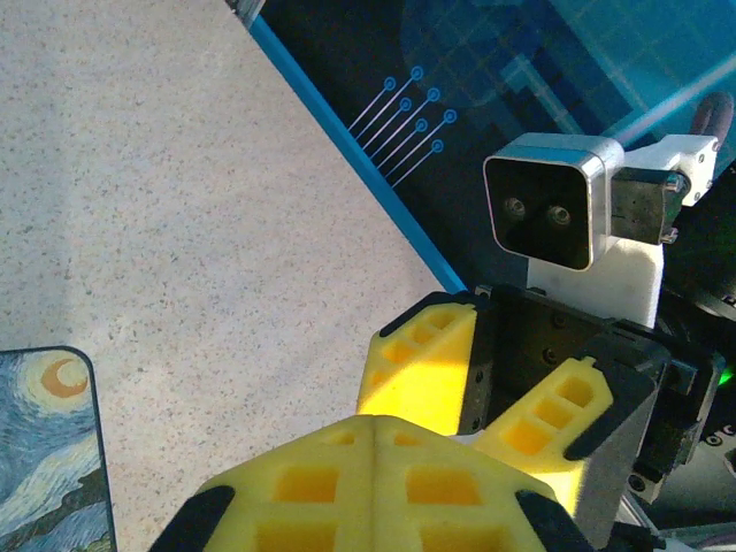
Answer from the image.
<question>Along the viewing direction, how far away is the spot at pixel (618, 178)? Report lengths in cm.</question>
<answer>About 14.4 cm from the camera.</answer>
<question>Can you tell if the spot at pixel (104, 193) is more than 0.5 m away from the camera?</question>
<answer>no</answer>
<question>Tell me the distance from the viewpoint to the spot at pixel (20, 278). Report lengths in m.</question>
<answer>It's 0.298 m away.</answer>
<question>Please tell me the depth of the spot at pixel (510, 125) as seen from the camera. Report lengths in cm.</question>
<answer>56.3 cm from the camera.</answer>
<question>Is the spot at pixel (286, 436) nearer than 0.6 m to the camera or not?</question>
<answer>yes</answer>
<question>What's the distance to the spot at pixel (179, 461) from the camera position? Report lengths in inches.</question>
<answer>The spot at pixel (179, 461) sits about 12.0 in away.</answer>
